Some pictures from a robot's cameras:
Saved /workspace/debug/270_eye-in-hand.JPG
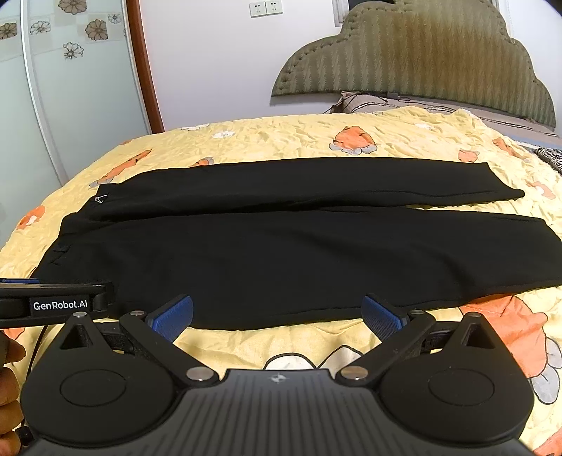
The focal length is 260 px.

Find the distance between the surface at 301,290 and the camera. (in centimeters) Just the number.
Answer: 20.9
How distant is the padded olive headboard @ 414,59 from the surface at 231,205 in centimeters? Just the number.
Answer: 141.1
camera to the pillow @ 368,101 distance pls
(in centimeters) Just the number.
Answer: 101.3
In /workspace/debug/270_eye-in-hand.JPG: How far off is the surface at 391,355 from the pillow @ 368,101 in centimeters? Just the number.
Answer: 119.9
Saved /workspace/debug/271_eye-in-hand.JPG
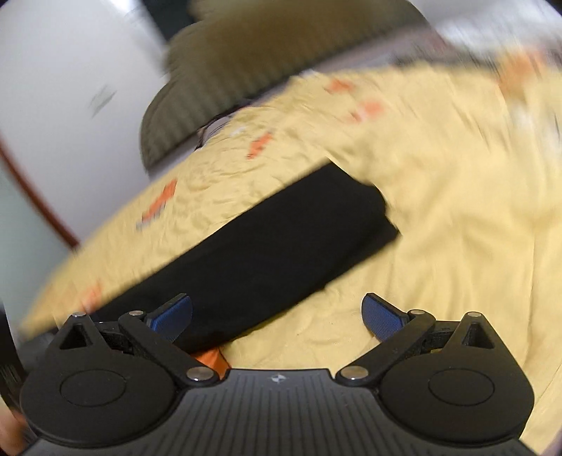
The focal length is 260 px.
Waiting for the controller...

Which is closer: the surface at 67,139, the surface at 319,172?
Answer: surface at 319,172
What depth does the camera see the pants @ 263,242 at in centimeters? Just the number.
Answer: 22.9
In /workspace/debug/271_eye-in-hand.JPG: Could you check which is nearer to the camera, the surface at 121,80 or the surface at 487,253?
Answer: surface at 487,253
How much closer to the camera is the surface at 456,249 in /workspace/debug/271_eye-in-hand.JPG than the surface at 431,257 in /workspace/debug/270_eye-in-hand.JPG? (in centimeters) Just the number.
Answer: 8.6
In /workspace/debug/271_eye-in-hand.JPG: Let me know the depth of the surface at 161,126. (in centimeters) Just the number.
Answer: 122.1
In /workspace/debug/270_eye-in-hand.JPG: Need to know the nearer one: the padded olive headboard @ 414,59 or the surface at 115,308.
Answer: surface at 115,308
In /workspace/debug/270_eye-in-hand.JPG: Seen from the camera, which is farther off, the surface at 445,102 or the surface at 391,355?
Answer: surface at 445,102
